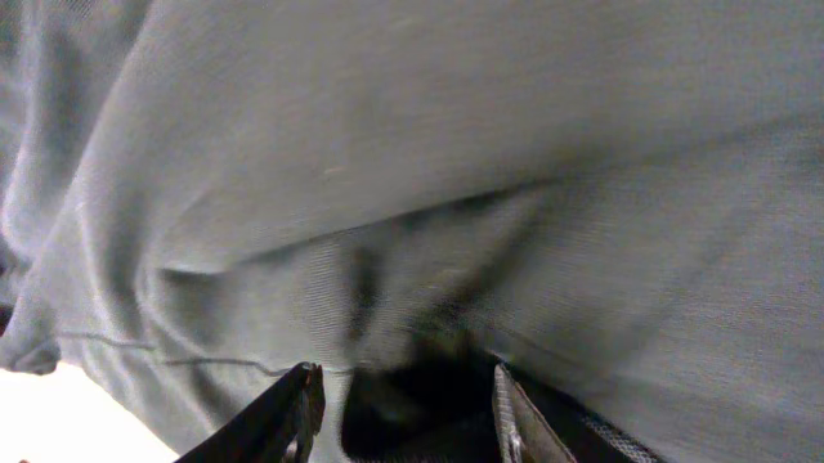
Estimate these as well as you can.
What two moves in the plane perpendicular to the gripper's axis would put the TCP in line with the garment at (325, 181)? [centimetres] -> 2.2 centimetres left, then 3.7 centimetres up
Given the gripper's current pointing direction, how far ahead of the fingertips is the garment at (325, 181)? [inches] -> 1.3 inches
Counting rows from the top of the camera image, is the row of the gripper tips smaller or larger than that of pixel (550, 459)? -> smaller
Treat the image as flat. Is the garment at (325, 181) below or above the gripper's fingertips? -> above
